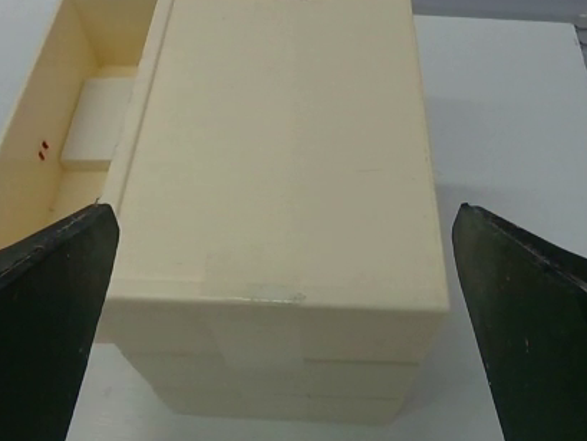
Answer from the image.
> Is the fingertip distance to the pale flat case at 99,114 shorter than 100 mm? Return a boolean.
False
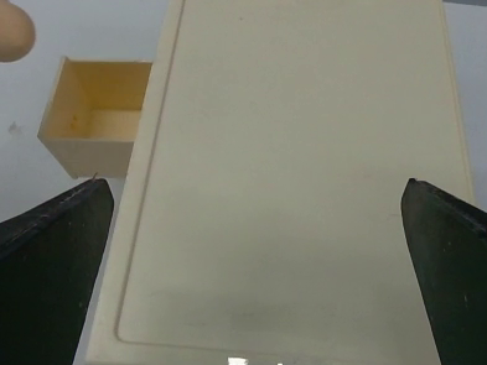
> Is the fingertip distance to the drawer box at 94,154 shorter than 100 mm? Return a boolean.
False
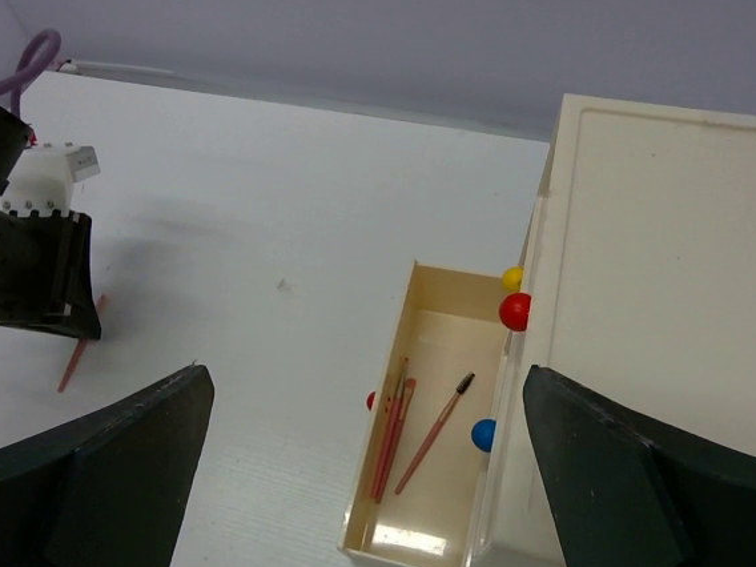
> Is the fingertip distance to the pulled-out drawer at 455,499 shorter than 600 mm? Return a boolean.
True
